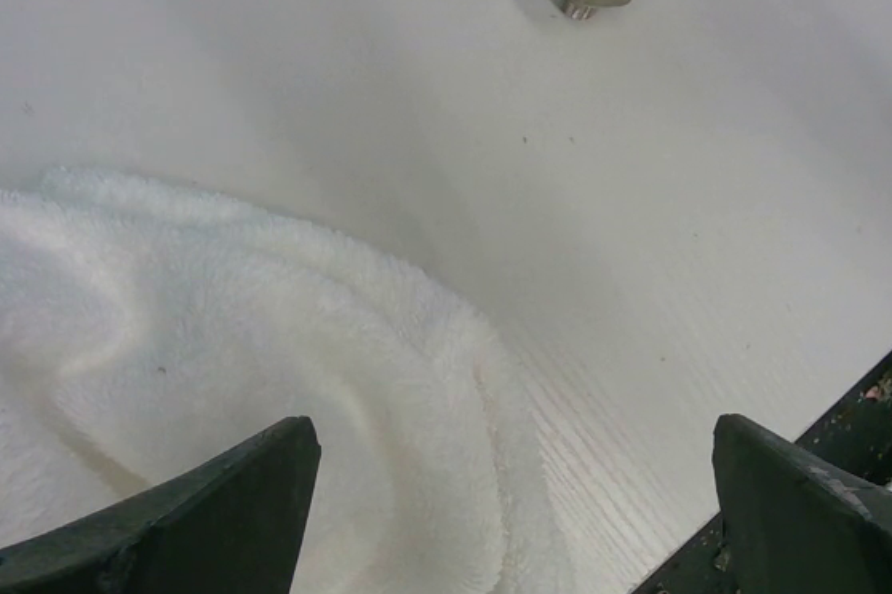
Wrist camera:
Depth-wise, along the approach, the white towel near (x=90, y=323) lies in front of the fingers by 36 mm.
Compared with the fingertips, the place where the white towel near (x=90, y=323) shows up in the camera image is higher.
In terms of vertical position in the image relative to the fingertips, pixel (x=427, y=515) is further down.
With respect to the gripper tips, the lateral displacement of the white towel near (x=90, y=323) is 108 mm left.
